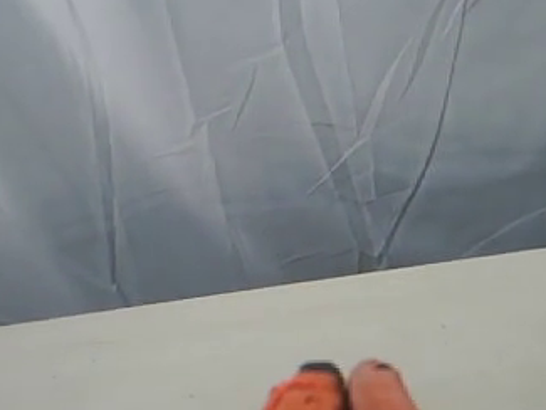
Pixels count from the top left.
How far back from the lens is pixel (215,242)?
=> 86.5 centimetres
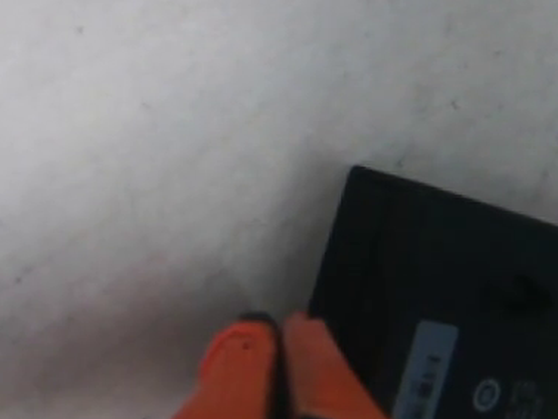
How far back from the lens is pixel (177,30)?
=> 11.9 centimetres
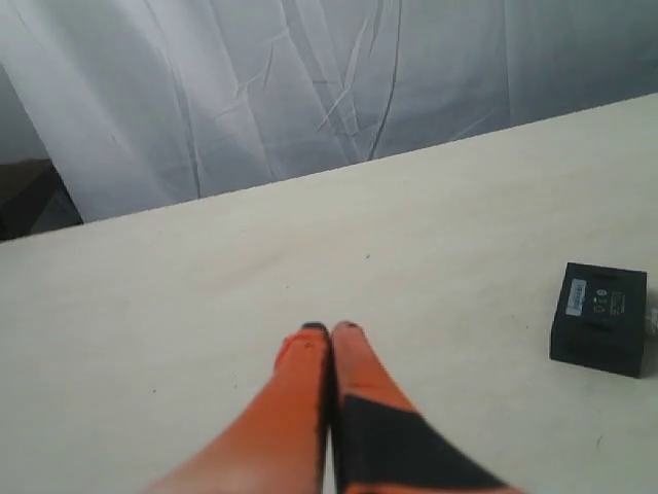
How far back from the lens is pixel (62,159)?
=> 76.3 centimetres
